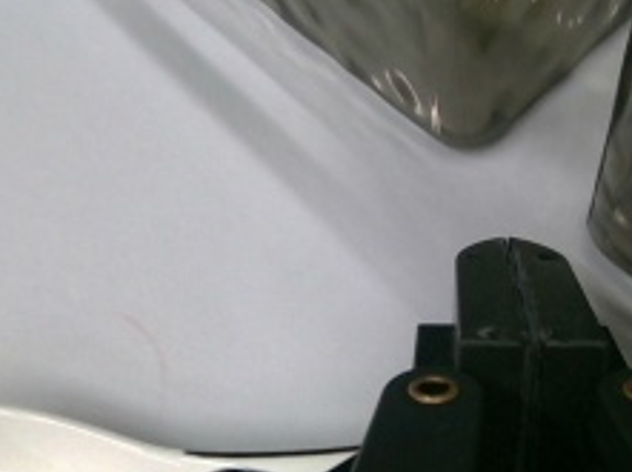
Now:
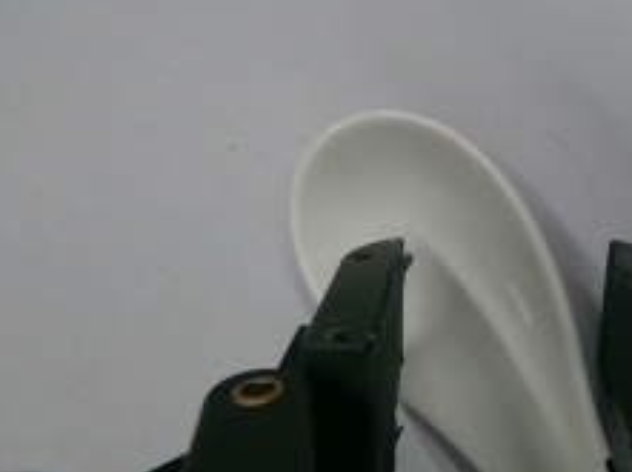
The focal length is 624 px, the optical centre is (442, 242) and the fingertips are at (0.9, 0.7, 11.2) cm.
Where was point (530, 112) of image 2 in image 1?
[115, 300]
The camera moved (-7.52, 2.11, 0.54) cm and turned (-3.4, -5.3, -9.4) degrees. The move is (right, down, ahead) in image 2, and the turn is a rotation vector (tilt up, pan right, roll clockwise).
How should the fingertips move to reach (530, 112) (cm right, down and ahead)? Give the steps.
Match in image 1: (115, 300)
Lens distortion: small
With the camera's turn undone = (115, 300) rotated by (3.4, 5.3, 9.4) degrees = (184, 214)
Disparity in x = 184 − 530 = -346 px
Pixels from centre = 184 − 442 = -258 px
Depth = (focal length × move right − pixels from centre × move ahead) / disparity = (624 × (-7.52) − (-258) × 0.54) / (-346) = (-4692.48 − (-139.32)) / (-346) = -4553.16 / (-346) = 13.2 cm
Right of the camera = (x − centre x) × depth / focal length = (530 − 442) × 13.2 / 624 = 1.9 cm
Down from the camera = (y − centre y) × depth / focal length = (112 − 242) × 13.2 / 624 = -2.8 cm
From the fingertips = (right, down, depth) − fingertips = (1.9, -2.8, 13.2) − (0.9, 0.7, 11.2) = (1.0, -3.5, 2.0) cm
If I closed now, would that point be between the fingertips? no
